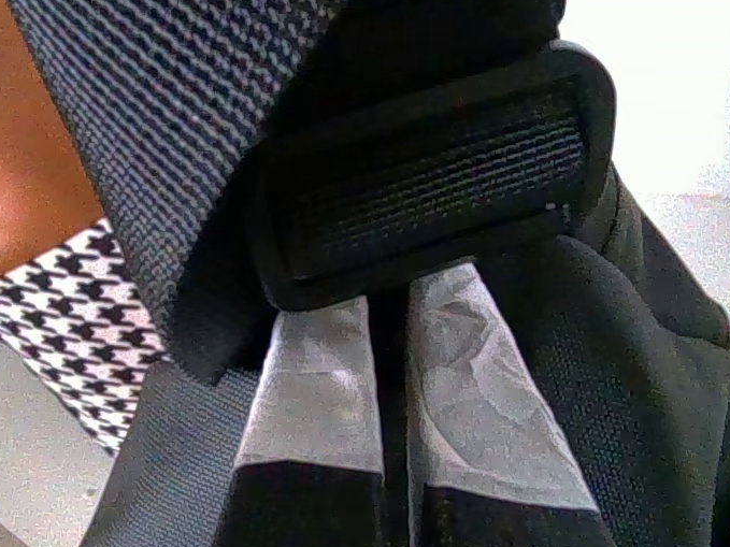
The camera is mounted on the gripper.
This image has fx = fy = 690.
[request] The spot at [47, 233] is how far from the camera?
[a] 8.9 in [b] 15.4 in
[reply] [b]
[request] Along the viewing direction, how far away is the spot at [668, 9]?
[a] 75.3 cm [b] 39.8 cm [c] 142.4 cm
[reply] [b]
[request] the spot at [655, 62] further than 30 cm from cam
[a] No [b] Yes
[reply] [b]
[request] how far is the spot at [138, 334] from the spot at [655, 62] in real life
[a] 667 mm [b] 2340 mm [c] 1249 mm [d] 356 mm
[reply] [d]
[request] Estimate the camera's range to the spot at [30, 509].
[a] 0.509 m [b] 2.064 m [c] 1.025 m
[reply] [a]
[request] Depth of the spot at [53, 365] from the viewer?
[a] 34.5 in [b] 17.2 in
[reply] [b]
